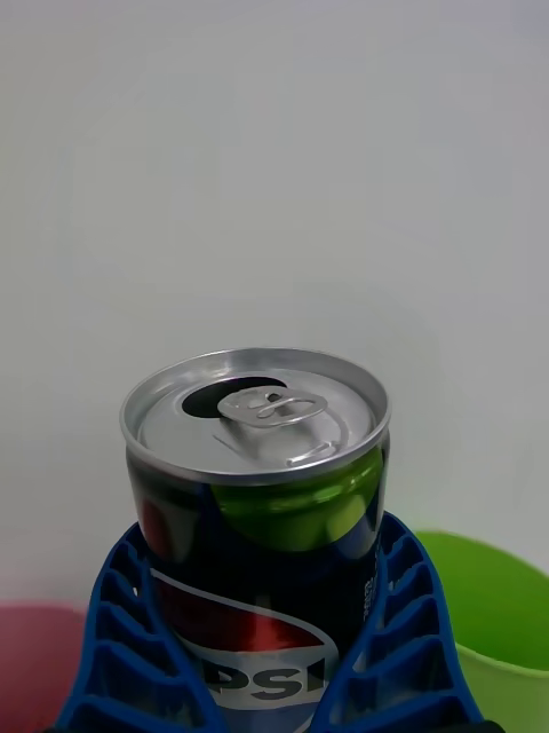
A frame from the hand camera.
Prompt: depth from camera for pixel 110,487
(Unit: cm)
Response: 29.5 cm

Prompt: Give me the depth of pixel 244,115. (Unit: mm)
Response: 320 mm

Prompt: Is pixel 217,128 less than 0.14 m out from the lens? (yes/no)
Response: No

